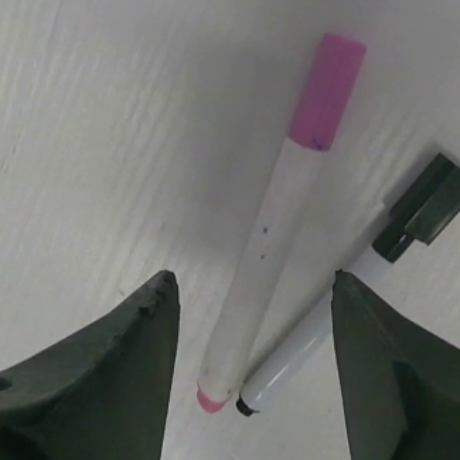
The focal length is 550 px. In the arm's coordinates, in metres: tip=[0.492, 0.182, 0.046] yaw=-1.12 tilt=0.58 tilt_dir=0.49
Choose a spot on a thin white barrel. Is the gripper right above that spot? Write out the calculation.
Thin white barrel: at (310, 333)
Going straight down, the gripper lands at: (258, 254)
Offset right in the image ~ 0.017 m
Offset up in the image ~ -0.027 m
Image right, in the arm's axes = (cos(yaw), sin(yaw)) = (cos(-1.12), sin(-1.12)) = (0.436, -0.900)
Image up, in the arm's axes = (-sin(yaw), cos(yaw)) = (0.900, 0.436)
Move = offset right * image right + offset up * image up = 0.017 * (0.436, -0.900) + (-0.027) * (0.900, 0.436) = (-0.017, -0.027) m
New position = tip + move = (0.492, 0.182) + (-0.017, -0.027) = (0.475, 0.155) m
Distance to move = sqrt((-0.017)**2 + (-0.027)**2) = 0.032 m
Lined up (within 0.02 m)? 0.032 >= 0.02, so no
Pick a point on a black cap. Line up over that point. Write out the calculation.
Black cap: at (443, 188)
Going straight down, the gripper lands at: (258, 254)
Offset right in the image ~ 0.051 m
Offset up in the image ~ 0.024 m
Image right, in the arm's axes = (cos(yaw), sin(yaw)) = (cos(-1.12), sin(-1.12)) = (0.436, -0.900)
Image up, in the arm's axes = (-sin(yaw), cos(yaw)) = (0.900, 0.436)
Move = offset right * image right + offset up * image up = 0.051 * (0.436, -0.900) + 0.024 * (0.900, 0.436) = (0.044, -0.035) m
New position = tip + move = (0.492, 0.182) + (0.044, -0.035) = (0.536, 0.147) m
Distance to move = sqrt(0.044**2 + (-0.035)**2) = 0.056 m
Already lined up (within 0.02 m)? 0.056 >= 0.02, so no
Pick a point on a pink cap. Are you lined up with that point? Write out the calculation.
Pink cap: at (338, 54)
Going straight down, the gripper lands at: (258, 254)
Offset right in the image ~ 0.021 m
Offset up in the image ~ 0.060 m
Image right, in the arm's axes = (cos(yaw), sin(yaw)) = (cos(-1.12), sin(-1.12)) = (0.436, -0.900)
Image up, in the arm's axes = (-sin(yaw), cos(yaw)) = (0.900, 0.436)
Move = offset right * image right + offset up * image up = 0.021 * (0.436, -0.900) + 0.060 * (0.900, 0.436) = (0.063, 0.007) m
New position = tip + move = (0.492, 0.182) + (0.063, 0.007) = (0.555, 0.189) m
Distance to move = sqrt(0.063**2 + 0.007**2) = 0.063 m
Lined up (within 0.02 m)? 0.063 >= 0.02, so no
